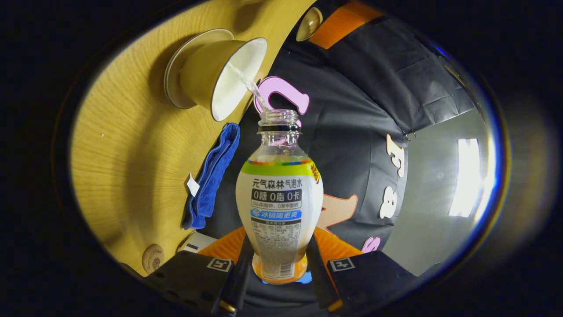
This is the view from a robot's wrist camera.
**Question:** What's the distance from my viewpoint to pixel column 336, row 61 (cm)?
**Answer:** About 56.4 centimeters.

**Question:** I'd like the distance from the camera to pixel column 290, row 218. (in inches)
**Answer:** About 2.9 inches.

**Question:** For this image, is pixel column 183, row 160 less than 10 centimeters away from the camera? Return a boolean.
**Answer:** False

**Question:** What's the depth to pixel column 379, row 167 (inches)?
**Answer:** About 30.0 inches.

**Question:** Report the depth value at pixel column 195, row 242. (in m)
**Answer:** About 0.311 meters.

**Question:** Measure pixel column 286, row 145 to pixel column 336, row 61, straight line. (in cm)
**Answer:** About 85.0 centimeters.

